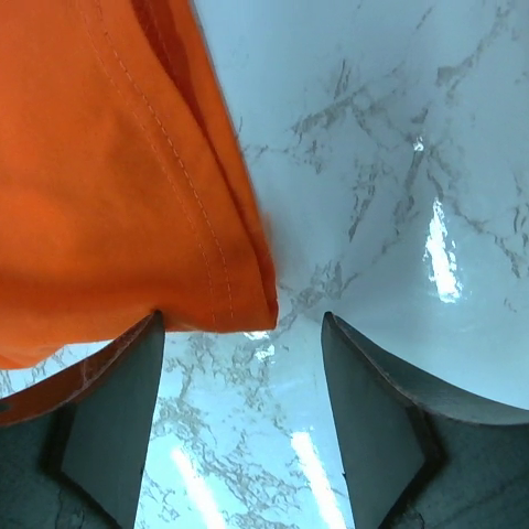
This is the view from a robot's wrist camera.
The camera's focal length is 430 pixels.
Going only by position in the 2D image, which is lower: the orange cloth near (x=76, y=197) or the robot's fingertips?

the robot's fingertips

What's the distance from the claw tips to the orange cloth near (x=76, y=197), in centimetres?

~8 centimetres

